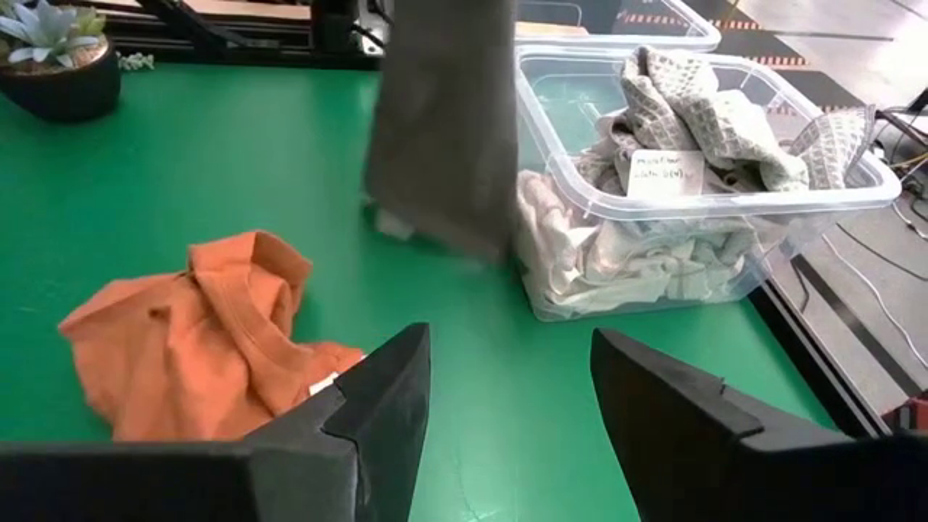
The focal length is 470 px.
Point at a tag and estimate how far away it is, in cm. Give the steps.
Location: (664, 176)
Endpoints: (666, 151), (666, 196)
Span in pixels = 196 − 151 = 45 px
Real span ≈ 2.5 cm
Distance = focal length × real span / span in pixels = 470 × 2.5 / 45 = 26.1 cm
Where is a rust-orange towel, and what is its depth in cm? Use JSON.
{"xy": [195, 370], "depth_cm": 23.0}
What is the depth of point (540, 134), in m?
0.296
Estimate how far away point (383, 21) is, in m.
0.618
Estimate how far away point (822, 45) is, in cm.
325.9
